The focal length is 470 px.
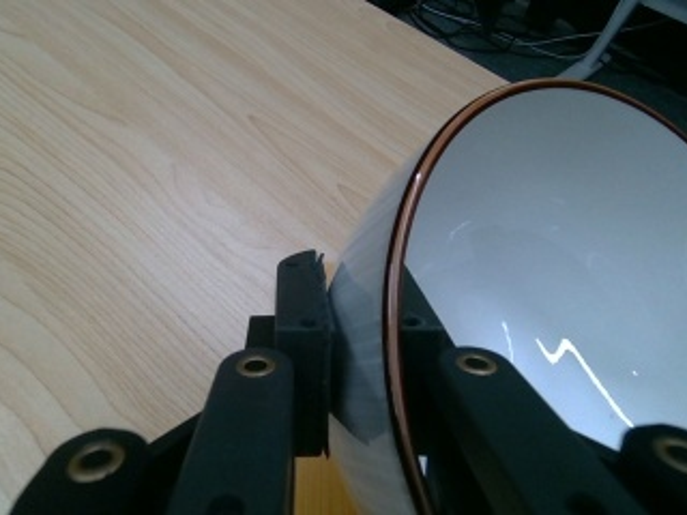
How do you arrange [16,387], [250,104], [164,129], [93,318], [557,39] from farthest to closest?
[557,39], [250,104], [164,129], [93,318], [16,387]

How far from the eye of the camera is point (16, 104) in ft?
0.83

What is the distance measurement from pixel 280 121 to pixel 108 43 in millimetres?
134

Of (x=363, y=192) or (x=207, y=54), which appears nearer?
(x=363, y=192)

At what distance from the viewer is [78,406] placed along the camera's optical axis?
0.17 metres

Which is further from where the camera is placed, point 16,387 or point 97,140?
point 97,140

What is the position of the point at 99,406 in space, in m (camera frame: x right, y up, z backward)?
(-0.095, -0.058, -0.173)

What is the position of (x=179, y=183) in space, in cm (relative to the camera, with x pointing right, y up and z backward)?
(-8.9, 4.0, -24.6)

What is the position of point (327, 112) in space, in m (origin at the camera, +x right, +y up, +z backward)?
(-0.011, 0.095, -0.305)

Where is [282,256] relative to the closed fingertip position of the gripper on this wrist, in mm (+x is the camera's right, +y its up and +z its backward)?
(-29, 7, -120)

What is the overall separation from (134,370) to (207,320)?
0.04 meters

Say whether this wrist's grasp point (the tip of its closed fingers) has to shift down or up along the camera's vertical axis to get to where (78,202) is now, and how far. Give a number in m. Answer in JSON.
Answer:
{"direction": "up", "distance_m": 0.034}

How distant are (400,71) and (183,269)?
0.747ft

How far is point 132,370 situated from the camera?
0.604 ft

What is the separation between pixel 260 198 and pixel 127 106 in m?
0.11

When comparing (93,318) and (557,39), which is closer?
(93,318)

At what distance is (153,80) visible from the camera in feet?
0.95

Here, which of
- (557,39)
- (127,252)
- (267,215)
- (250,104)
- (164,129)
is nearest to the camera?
(127,252)

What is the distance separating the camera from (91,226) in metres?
0.22

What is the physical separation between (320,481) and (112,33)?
0.32 meters

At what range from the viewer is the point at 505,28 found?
2174mm

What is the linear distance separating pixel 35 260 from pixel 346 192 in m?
0.16

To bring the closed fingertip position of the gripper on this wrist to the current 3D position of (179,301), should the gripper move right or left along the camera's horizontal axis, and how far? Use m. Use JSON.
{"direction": "left", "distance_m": 0.073}

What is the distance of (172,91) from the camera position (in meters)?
0.29

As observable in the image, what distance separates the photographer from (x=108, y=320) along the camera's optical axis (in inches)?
7.62

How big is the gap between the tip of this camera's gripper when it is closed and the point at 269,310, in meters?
0.11

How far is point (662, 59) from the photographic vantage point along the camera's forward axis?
2.18 metres
